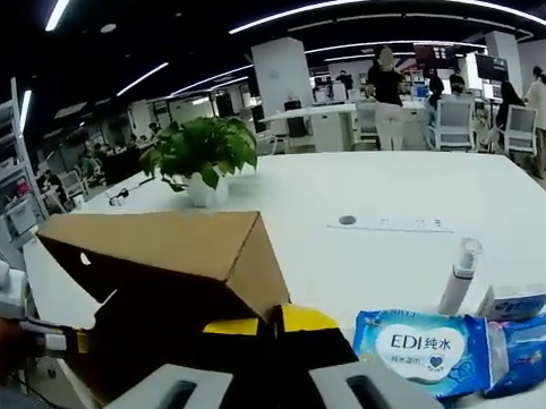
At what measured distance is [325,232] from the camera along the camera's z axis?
0.506m

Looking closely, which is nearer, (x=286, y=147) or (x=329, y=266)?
(x=329, y=266)

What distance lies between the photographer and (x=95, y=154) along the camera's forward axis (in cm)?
493.1

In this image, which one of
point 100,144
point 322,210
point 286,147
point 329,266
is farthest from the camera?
point 100,144

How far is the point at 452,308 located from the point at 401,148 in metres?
2.714

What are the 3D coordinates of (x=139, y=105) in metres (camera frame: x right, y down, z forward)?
(-3.534, -2.621, 5.254)

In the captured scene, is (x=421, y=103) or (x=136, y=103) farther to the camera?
(x=136, y=103)

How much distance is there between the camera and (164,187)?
1095mm

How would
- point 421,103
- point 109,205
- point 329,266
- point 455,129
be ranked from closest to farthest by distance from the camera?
point 329,266, point 109,205, point 455,129, point 421,103

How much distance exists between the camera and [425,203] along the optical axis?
0.514 m

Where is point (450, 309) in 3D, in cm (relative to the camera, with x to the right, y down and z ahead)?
(23.5, 14.0, 22.8)

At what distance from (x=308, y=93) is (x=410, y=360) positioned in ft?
18.529

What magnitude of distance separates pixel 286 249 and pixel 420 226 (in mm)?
297

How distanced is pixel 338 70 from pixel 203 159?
19.499ft

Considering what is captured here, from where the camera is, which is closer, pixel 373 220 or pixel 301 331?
pixel 301 331

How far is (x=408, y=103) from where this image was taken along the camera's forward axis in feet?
8.551

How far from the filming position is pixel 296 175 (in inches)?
34.00

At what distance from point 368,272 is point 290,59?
565.5cm

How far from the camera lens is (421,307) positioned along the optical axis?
274 mm

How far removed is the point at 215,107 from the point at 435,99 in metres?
4.965

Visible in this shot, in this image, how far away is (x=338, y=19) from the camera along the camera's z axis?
3.700 m

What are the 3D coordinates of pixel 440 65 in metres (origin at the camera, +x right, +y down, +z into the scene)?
(2.025, -1.671, 1.982)

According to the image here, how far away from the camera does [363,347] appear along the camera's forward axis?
0.218m
